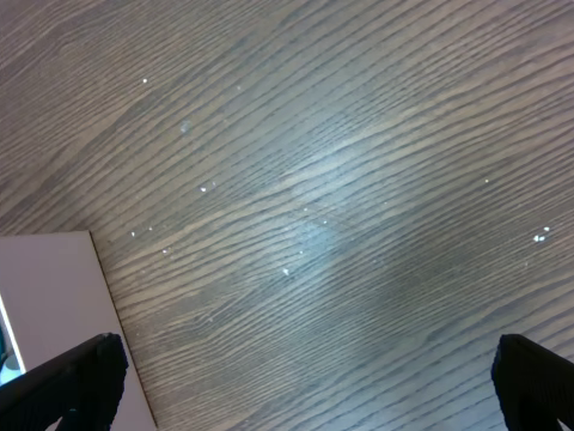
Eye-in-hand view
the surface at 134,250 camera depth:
35 cm
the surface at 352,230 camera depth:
31 cm
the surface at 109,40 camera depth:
35 cm
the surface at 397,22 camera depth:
30 cm
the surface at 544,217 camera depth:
28 cm
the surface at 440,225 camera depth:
30 cm
